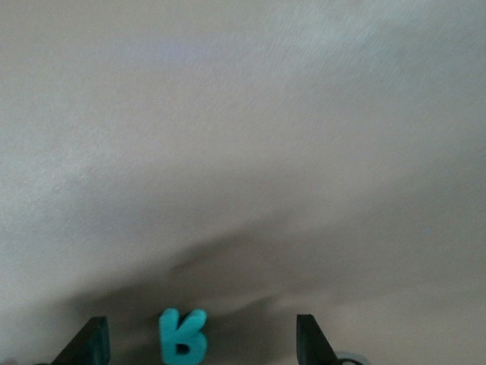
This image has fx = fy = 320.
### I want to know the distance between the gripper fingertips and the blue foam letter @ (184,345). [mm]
approximately 43 millimetres

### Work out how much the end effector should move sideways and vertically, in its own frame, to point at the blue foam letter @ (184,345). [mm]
13 millimetres left, 30 millimetres down

